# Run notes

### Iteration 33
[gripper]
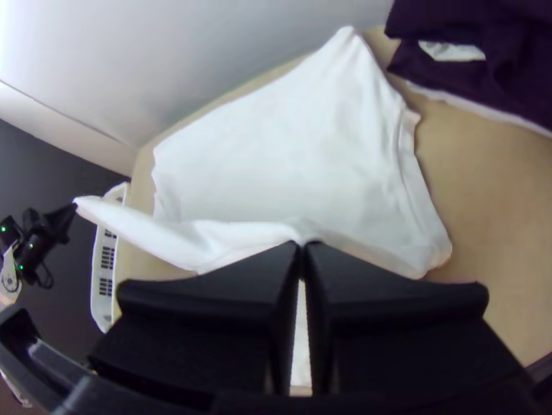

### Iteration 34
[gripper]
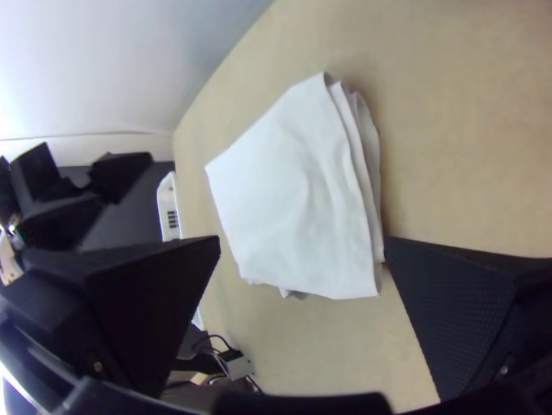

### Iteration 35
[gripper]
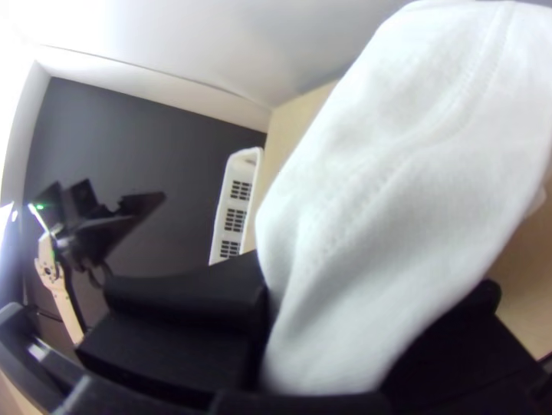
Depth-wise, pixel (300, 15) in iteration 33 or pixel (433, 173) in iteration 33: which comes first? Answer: pixel (433, 173) in iteration 33
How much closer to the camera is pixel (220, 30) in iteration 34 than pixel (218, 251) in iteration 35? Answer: 62.9 cm
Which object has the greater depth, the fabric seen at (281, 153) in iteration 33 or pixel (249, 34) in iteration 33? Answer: pixel (249, 34) in iteration 33
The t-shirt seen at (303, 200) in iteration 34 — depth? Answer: 25.7 cm
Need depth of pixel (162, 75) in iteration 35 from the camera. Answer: 99.2 cm
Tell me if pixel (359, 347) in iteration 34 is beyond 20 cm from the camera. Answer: yes
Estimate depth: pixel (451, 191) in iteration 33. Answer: 21.8 cm
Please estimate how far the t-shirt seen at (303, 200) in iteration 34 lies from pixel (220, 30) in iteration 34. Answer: 52.4 cm
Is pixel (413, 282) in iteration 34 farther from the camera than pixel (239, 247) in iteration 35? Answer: no
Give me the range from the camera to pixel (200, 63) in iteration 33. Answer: 59.7 cm
